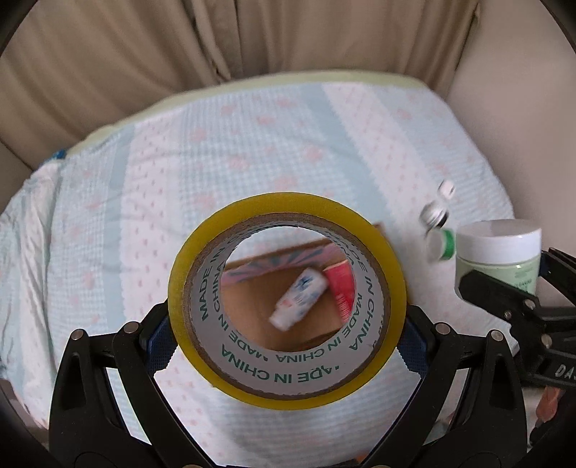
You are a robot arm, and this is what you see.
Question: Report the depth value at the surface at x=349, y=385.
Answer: around 74 mm

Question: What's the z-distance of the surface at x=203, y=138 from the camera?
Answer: around 489 mm

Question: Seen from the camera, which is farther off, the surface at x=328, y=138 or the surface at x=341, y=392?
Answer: the surface at x=328, y=138

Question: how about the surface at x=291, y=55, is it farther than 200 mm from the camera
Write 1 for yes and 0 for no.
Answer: 1

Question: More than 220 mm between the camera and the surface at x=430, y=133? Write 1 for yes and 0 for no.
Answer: 1

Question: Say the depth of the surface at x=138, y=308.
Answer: around 330 mm

